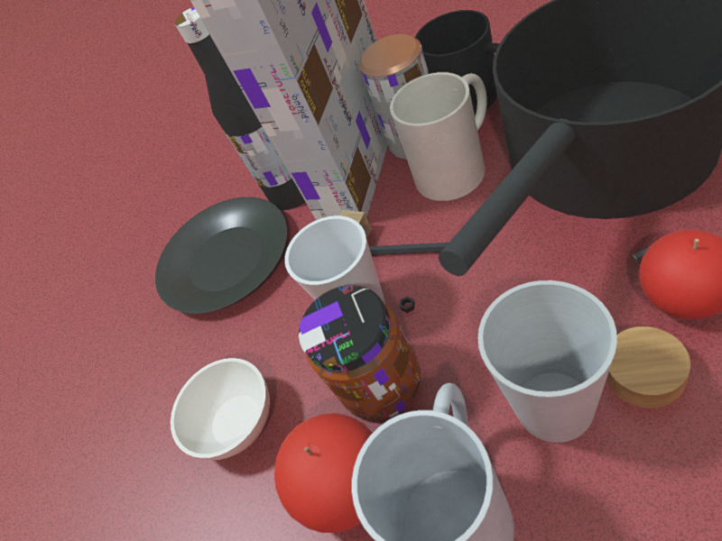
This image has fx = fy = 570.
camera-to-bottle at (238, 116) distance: 56 cm
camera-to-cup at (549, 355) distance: 43 cm
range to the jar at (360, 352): 40 cm
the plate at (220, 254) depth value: 65 cm
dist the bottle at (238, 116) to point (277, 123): 7 cm
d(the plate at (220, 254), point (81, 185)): 34 cm
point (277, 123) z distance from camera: 52 cm
